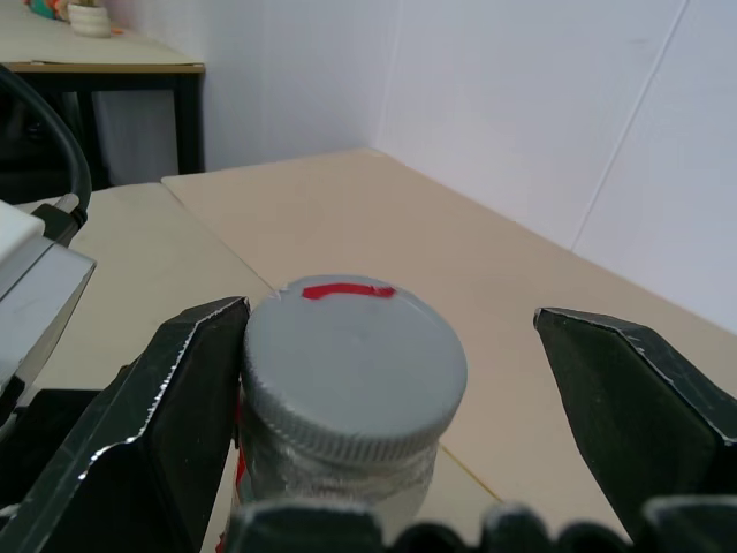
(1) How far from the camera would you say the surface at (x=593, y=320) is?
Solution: Approx. 8.0 cm
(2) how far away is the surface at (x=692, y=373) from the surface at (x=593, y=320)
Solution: Approx. 1.8 cm
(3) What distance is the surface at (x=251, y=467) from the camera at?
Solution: Approx. 8.2 cm
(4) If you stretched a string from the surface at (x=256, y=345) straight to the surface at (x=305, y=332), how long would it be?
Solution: Approx. 0.9 cm
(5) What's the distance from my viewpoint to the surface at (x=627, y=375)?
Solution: Approx. 7.0 cm
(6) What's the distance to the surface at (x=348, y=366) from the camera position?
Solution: Approx. 7.9 cm
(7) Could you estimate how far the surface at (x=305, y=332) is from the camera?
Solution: Approx. 7.9 cm
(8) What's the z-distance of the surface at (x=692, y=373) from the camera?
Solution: Approx. 6.5 cm
